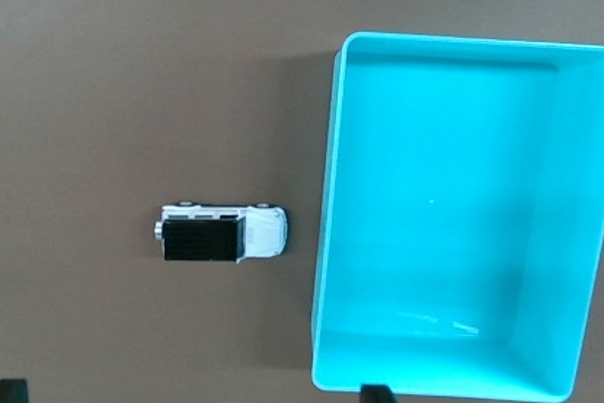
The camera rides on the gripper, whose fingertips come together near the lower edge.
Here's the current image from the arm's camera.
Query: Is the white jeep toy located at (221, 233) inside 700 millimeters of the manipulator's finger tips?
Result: yes
